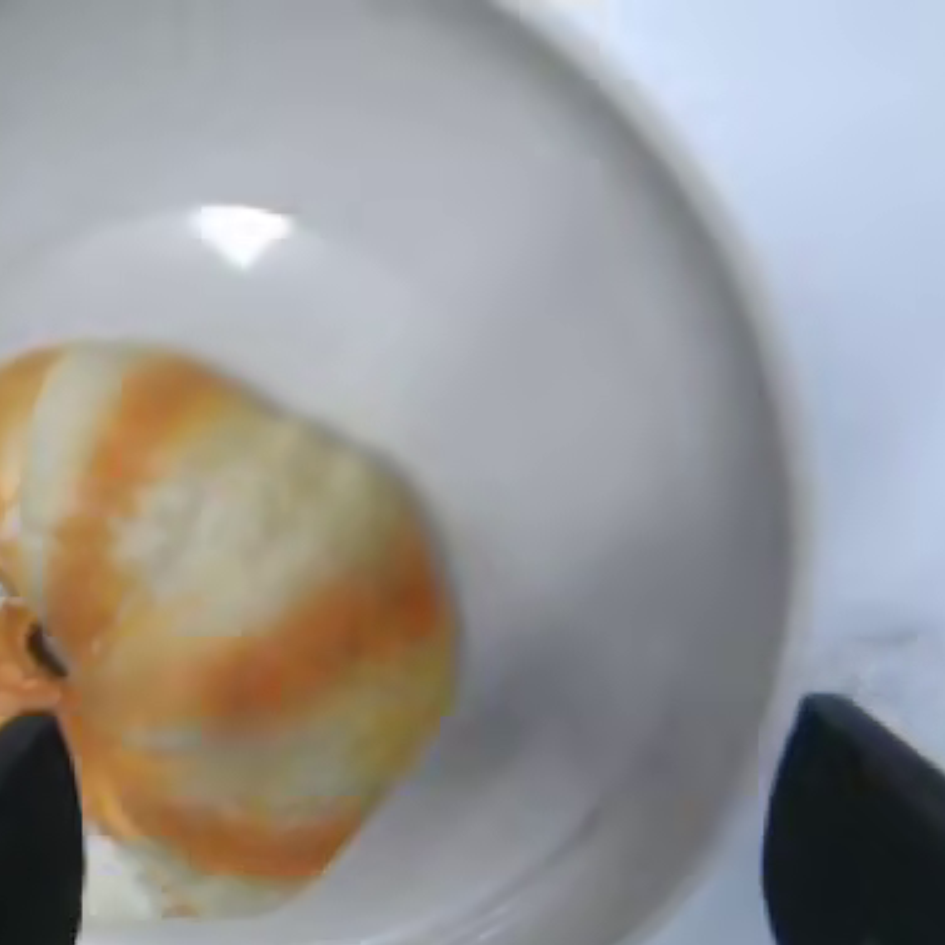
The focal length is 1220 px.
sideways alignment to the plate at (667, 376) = right by 0.043 m
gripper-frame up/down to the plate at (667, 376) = up by 0.013 m
